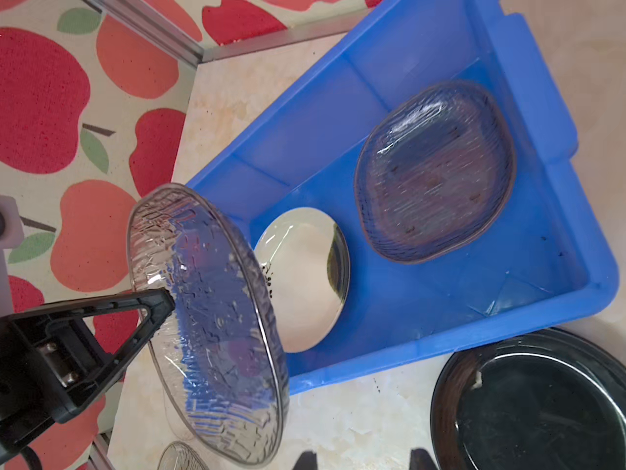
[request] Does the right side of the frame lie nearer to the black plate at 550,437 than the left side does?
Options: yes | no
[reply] yes
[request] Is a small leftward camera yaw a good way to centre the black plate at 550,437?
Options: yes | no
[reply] no
